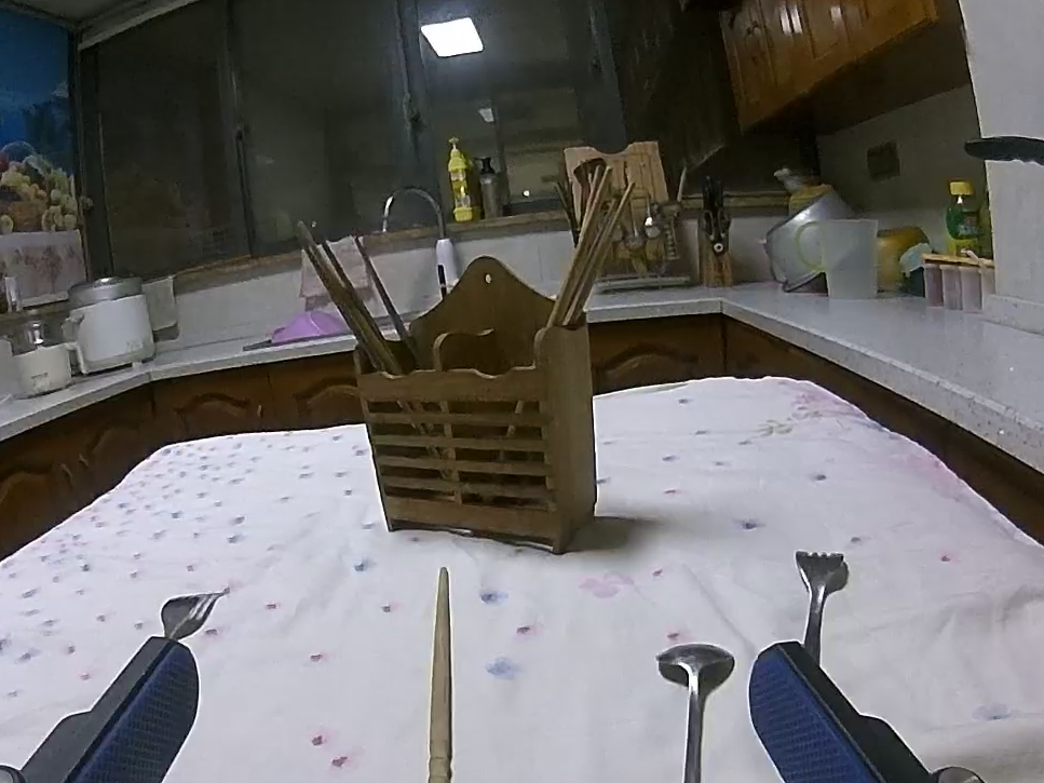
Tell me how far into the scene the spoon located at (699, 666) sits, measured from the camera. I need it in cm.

about 27.0 cm

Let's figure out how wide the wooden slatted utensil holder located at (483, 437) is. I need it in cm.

about 15.7 cm

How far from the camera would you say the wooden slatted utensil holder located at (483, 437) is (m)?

about 0.420 m

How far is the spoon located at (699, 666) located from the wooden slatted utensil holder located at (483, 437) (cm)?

about 20.4 cm

